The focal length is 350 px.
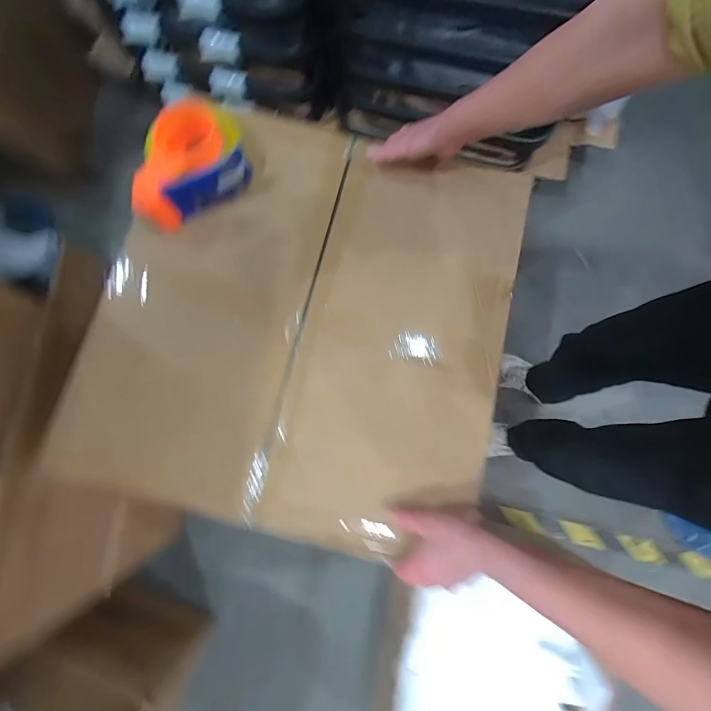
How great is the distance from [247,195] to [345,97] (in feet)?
2.378

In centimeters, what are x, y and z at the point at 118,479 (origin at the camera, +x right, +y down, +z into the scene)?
(-35.2, 18.4, 52.2)

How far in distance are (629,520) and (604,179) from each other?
3.226ft

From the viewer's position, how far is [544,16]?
2.318 feet

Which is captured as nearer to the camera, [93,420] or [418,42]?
[93,420]

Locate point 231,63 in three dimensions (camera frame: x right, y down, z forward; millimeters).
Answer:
(-302, -713, 859)

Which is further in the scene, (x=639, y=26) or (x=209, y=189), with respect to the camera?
(x=209, y=189)

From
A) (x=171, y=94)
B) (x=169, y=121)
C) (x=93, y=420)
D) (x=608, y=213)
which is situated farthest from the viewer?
(x=608, y=213)

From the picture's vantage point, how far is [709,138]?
3.366 feet

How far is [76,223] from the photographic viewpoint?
1.250 m

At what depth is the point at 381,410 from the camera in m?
0.456

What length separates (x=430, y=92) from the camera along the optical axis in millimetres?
856

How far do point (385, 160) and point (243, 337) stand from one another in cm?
33.1

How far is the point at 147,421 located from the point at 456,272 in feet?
1.672

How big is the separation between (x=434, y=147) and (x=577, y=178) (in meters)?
0.858

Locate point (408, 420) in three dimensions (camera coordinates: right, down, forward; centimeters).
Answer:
(6.9, 8.3, 45.4)

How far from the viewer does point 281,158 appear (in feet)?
1.620

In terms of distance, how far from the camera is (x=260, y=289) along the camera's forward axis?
1.663ft

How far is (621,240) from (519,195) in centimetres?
82.9

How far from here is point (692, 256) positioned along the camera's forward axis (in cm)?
105.3

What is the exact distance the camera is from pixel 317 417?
446 mm

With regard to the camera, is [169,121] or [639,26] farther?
[169,121]

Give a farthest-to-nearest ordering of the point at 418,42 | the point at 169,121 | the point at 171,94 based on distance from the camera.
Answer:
1. the point at 171,94
2. the point at 418,42
3. the point at 169,121
